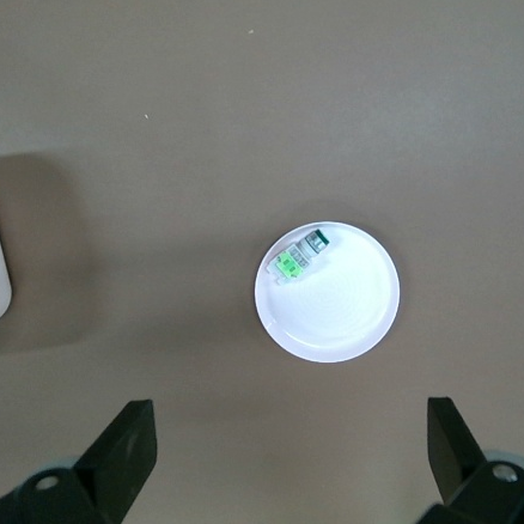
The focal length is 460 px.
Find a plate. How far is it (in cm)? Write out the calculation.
Location: (331, 315)
Endpoints: (255, 291), (398, 291)
Apparent size = 398 - 255 = 143 px
Real size ~ 18.4 cm
Depth = focal length * real size / apparent size = 460 * 18.4 / 143 = 59.2 cm
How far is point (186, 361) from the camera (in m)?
0.625
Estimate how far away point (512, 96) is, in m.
0.568
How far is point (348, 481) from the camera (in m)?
0.647
